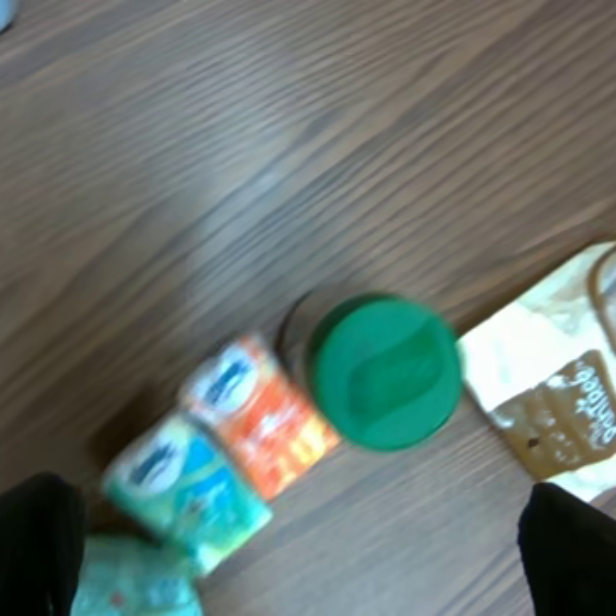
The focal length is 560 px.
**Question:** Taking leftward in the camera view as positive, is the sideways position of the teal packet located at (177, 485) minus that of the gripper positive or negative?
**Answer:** positive

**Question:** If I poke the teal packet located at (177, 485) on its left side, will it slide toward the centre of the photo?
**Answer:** yes

